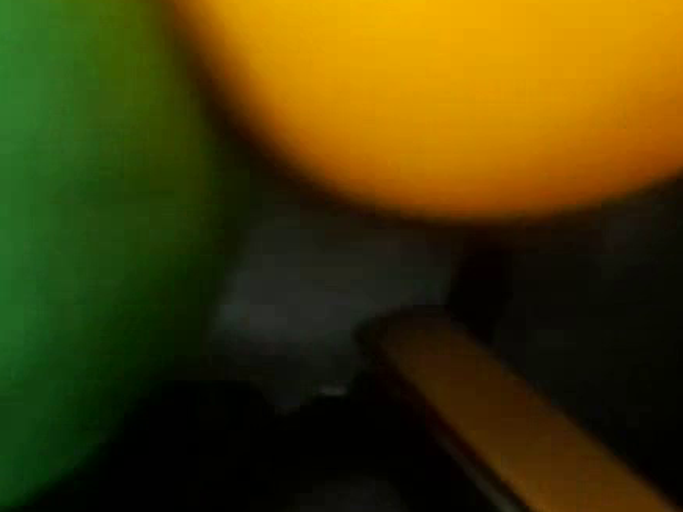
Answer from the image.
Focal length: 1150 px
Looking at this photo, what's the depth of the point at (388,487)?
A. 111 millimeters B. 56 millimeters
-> A.
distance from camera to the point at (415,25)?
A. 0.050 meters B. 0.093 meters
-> B.
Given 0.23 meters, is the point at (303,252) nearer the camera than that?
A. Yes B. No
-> A.
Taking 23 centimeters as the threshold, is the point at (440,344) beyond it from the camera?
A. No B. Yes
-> A.
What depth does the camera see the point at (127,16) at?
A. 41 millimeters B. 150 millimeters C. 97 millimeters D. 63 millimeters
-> C.
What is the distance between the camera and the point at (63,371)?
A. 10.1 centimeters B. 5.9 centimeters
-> A.
